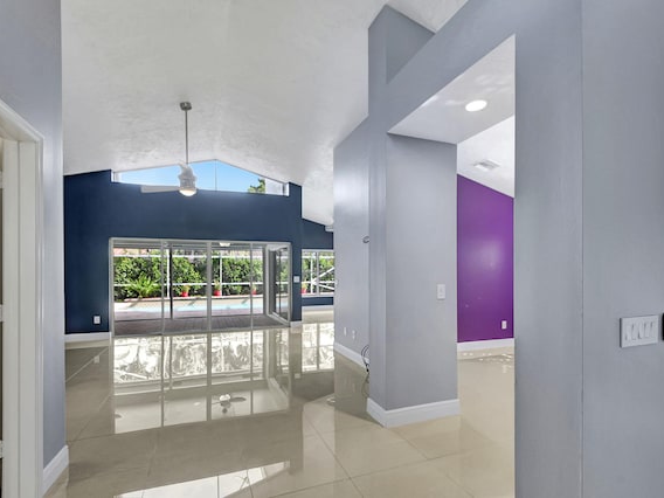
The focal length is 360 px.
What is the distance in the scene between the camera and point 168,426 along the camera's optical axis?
10.4 feet

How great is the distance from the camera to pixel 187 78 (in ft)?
14.2

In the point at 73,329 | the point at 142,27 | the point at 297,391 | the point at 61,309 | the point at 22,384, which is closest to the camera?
the point at 22,384

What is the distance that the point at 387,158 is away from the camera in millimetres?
3149

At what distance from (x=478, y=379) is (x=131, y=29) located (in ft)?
17.2

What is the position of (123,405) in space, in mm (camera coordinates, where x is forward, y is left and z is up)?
(3638, 2109, -1579)

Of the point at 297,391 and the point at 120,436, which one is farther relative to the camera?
the point at 297,391

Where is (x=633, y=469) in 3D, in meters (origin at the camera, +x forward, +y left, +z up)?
(1.55, -1.30, -0.95)

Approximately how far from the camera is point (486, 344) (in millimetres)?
5983

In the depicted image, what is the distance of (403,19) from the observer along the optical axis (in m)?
3.12

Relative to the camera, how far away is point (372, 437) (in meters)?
2.89

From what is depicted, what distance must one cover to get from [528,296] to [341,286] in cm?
427

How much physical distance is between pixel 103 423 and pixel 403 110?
374 cm

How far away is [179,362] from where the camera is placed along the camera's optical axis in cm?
516

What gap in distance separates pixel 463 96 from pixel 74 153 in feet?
20.2

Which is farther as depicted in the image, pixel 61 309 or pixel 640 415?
pixel 61 309

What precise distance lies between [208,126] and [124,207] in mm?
2635

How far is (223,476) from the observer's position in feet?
7.89

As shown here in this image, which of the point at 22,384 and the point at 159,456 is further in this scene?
the point at 159,456

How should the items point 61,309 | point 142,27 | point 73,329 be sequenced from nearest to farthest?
point 61,309, point 142,27, point 73,329

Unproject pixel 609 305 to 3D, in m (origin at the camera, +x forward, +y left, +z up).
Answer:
(1.48, -1.15, -0.23)

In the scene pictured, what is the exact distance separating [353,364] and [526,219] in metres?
3.89

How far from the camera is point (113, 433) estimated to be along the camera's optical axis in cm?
303
